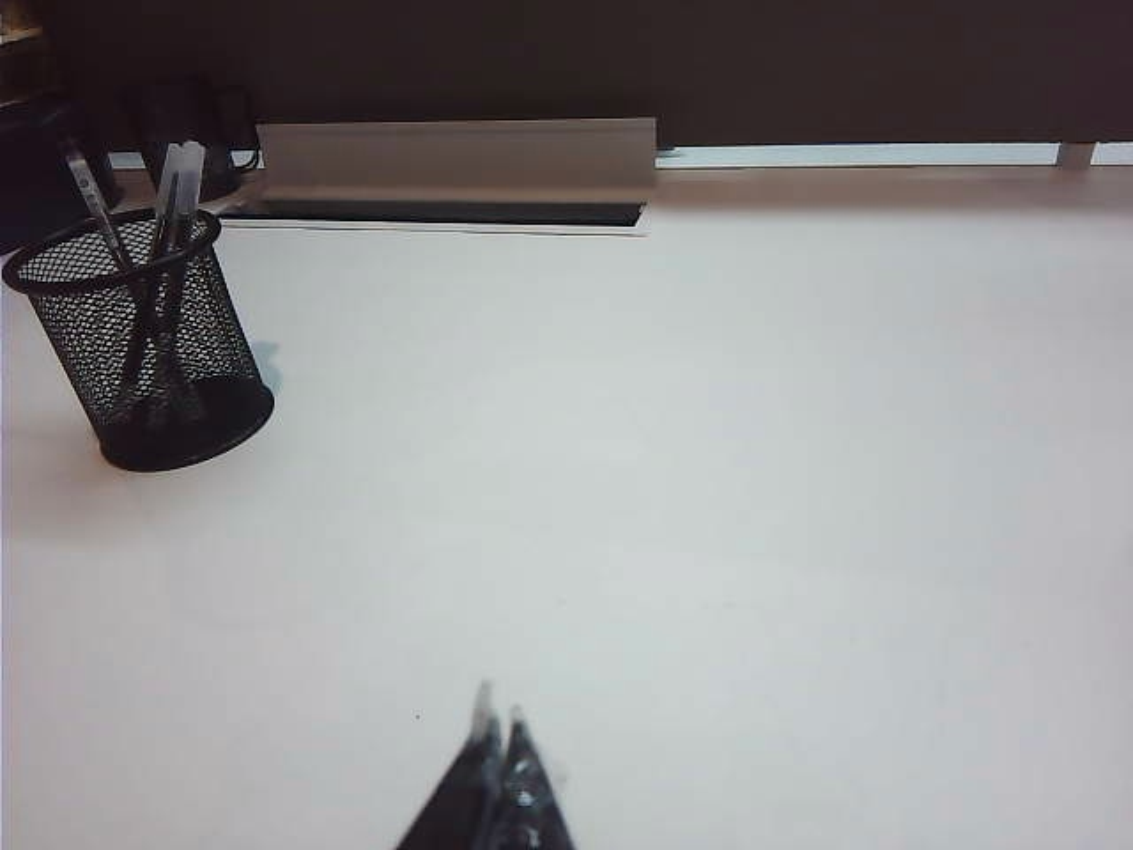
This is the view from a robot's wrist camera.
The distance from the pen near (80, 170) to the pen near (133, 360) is 0.10 m.
